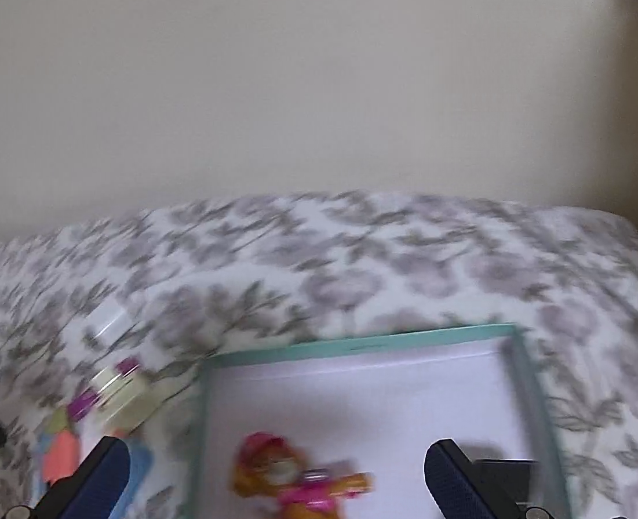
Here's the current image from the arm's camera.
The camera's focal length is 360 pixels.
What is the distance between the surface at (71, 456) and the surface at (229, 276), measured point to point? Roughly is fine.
223 millimetres
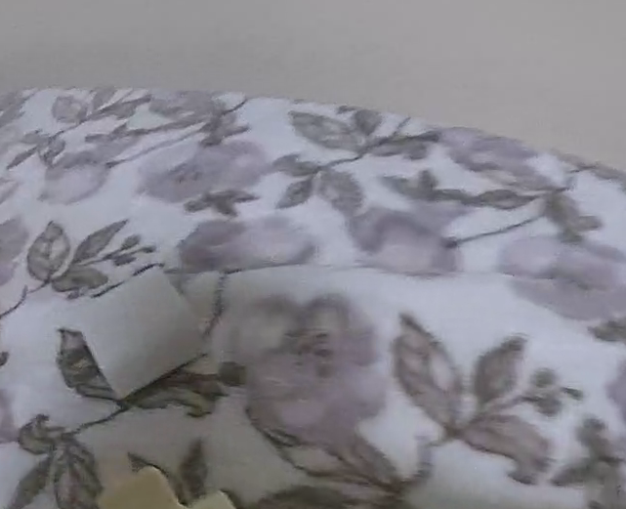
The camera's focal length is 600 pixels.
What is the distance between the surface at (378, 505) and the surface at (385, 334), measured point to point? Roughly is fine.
75 millimetres
